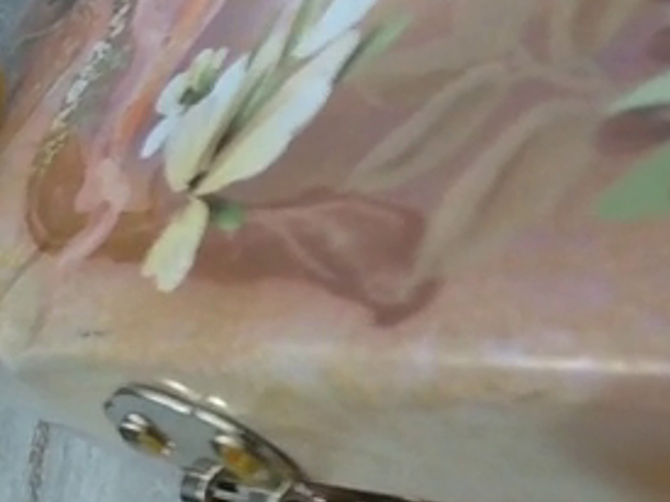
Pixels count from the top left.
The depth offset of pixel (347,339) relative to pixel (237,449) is -2.2 cm.
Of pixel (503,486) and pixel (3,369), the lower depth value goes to pixel (503,486).
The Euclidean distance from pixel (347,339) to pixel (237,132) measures 2.8 cm.
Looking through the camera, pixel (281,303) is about 6.6 cm away.
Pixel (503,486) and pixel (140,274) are 3.6 cm apart.
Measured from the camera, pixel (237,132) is 8.2 cm away.
